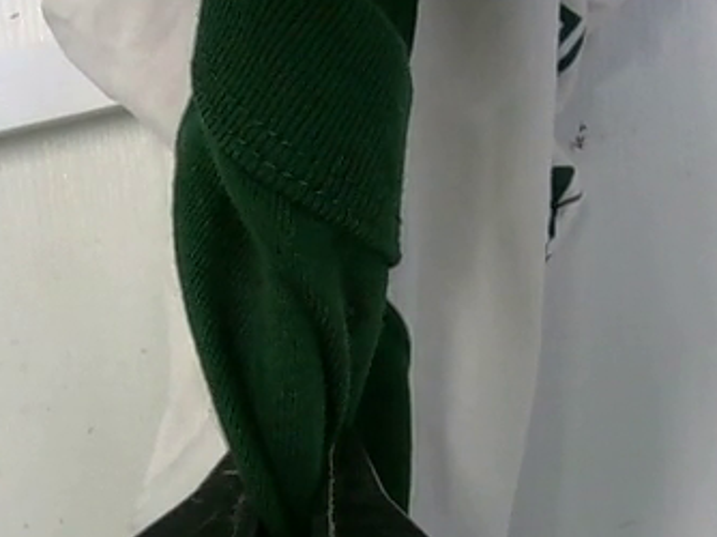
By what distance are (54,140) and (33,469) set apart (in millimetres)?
141

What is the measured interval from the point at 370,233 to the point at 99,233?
0.844ft

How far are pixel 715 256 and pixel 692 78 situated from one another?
0.208ft

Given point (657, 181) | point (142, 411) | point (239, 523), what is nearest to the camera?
point (239, 523)

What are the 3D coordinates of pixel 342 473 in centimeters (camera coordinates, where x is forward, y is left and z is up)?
(11.5, 0.2, -2.9)

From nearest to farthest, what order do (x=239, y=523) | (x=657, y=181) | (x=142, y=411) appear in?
(x=239, y=523) → (x=657, y=181) → (x=142, y=411)

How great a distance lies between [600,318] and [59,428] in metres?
0.227

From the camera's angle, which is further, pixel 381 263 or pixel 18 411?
pixel 18 411

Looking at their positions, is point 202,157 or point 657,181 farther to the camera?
point 657,181

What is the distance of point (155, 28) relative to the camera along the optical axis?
269 mm

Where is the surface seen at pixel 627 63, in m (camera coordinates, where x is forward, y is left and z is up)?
(0.309, -0.095, 0.072)

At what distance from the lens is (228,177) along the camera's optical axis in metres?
0.104

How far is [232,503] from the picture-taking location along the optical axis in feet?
0.338

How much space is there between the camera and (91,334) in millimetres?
346

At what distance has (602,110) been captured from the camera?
0.311m

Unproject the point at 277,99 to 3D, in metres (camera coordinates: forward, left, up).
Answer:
(0.104, 0.010, 0.020)

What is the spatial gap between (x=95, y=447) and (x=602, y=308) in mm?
215

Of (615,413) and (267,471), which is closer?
(267,471)

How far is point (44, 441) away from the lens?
35.3 cm

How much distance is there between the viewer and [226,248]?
11.1 cm

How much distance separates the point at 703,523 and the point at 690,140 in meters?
0.141

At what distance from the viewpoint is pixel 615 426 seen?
316 mm

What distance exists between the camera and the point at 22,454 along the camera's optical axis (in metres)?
0.355
